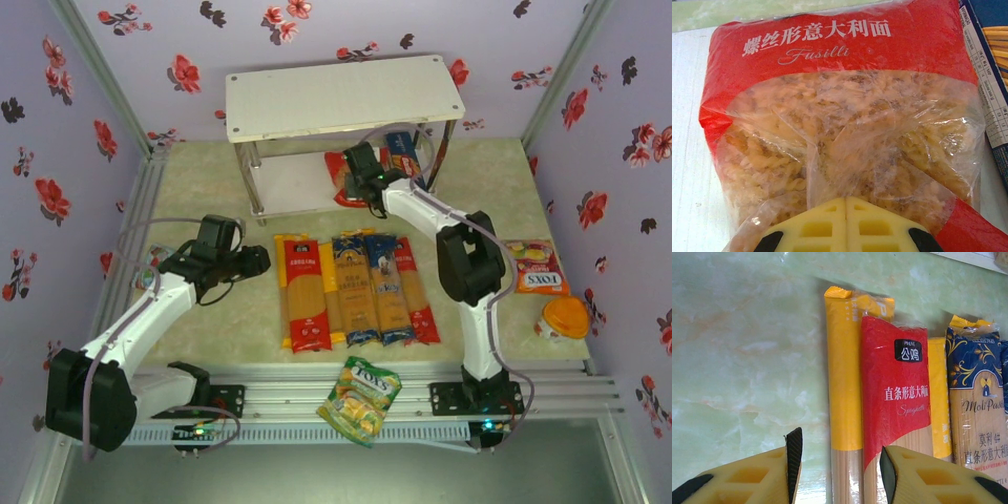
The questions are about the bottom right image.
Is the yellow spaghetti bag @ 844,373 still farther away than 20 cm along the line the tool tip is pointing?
no

